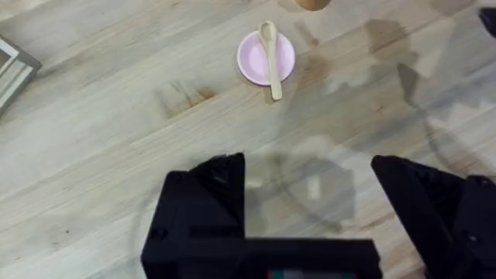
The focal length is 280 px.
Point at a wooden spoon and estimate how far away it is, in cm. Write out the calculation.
Position in the image: (267, 30)
Opposite edges: (267, 21), (273, 99)
Size in the image = √((273 - 267)² + (99 - 21)²) = 78 px
Physical size ≈ 10.9 cm
Depth = focal length · physical size / size in the image = 280 · 10.9 / 78 = 39.1 cm
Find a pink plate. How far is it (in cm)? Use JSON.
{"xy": [252, 58], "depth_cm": 39.3}
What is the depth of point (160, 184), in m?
0.372
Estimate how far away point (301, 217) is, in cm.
37.3
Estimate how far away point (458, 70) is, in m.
0.403
